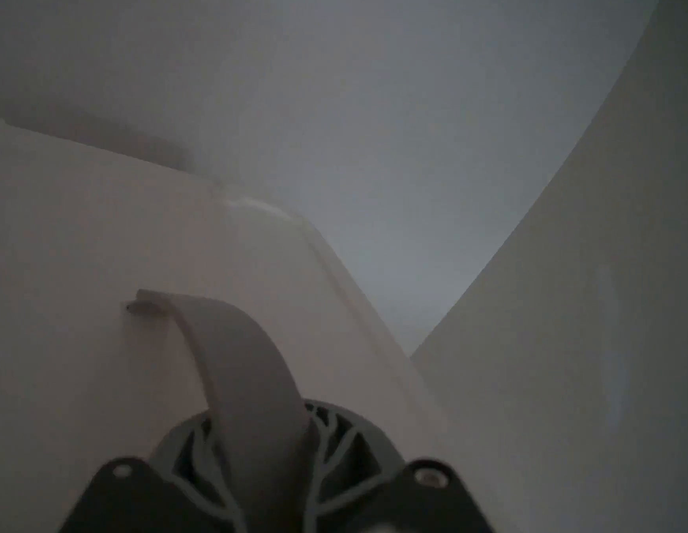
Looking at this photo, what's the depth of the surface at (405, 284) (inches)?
24.1 in
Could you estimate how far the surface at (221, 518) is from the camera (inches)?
2.5 in
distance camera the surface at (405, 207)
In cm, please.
52.8 cm
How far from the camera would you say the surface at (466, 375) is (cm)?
61.7 cm
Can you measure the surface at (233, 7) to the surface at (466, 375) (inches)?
22.9 in
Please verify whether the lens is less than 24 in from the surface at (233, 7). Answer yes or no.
yes
